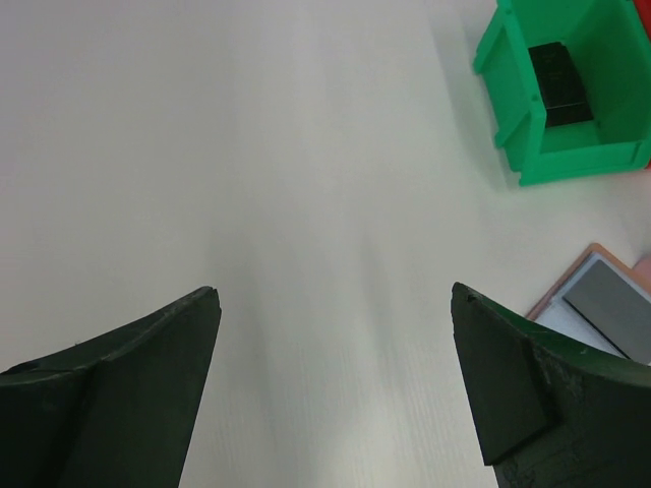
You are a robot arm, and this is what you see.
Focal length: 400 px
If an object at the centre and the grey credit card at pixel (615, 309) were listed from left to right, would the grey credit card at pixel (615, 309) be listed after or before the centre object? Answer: after
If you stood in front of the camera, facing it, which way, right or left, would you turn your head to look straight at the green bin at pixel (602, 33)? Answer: left
